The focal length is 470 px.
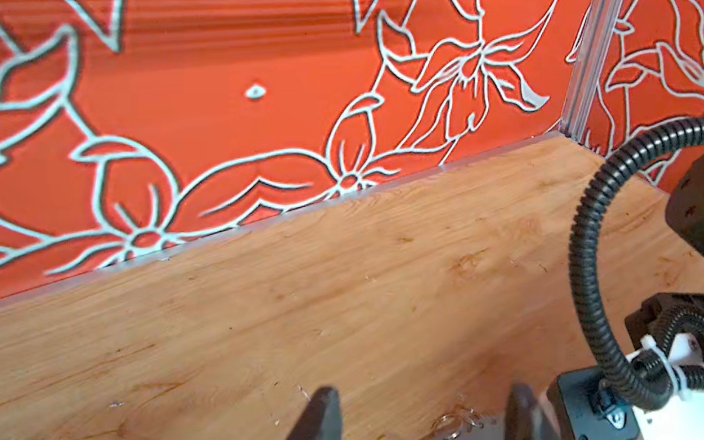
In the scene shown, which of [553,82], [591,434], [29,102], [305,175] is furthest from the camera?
[553,82]

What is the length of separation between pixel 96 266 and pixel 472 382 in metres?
0.373

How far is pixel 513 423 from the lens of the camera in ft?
0.285

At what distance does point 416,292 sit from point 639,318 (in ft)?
0.731

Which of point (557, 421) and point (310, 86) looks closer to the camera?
point (557, 421)

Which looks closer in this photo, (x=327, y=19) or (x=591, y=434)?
(x=591, y=434)

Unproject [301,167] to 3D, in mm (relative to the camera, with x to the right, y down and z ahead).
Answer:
(-57, -62, 574)

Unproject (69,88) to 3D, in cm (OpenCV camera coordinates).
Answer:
(-23.0, -10.6, 41.7)

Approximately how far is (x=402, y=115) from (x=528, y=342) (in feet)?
1.013

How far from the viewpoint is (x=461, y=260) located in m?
0.515

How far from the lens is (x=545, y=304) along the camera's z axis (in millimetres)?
468

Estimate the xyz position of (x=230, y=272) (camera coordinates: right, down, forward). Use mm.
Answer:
(-112, 42, 491)

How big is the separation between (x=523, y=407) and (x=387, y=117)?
1.767ft

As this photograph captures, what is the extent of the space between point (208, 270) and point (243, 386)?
0.427ft

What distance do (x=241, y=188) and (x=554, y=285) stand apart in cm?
35.5

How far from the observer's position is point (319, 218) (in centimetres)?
56.0

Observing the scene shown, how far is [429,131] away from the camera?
0.652 metres

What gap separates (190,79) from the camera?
459mm

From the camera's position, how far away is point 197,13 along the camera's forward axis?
0.429 meters

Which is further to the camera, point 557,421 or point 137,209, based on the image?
point 137,209

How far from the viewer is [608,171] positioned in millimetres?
161

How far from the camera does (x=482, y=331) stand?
1.452ft

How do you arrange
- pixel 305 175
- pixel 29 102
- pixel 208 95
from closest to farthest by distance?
pixel 29 102 → pixel 208 95 → pixel 305 175
